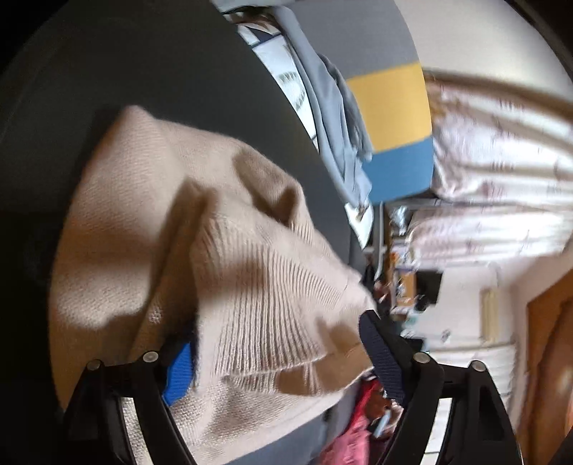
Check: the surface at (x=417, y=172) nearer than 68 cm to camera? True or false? False.
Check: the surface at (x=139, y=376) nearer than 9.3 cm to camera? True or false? True.
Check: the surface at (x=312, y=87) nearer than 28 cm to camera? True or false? False.
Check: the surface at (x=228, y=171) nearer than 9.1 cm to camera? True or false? False.
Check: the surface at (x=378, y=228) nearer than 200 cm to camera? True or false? True.
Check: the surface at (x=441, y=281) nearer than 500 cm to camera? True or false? True.
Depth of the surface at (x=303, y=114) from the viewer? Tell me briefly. About 51.5 cm.
